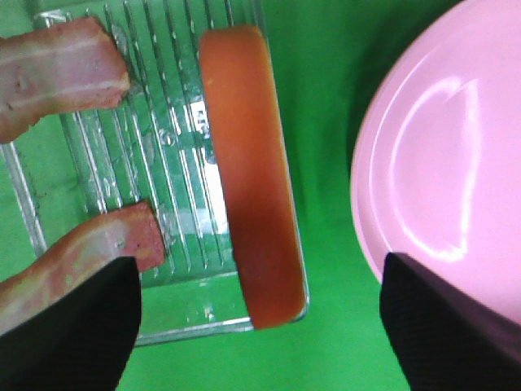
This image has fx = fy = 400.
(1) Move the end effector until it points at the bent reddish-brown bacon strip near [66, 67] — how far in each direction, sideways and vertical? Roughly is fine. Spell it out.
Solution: left: eleven centimetres, then up: five centimetres
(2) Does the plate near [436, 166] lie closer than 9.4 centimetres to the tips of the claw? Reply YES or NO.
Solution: NO
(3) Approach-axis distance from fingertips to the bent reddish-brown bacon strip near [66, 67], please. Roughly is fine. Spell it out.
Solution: thirteen centimetres
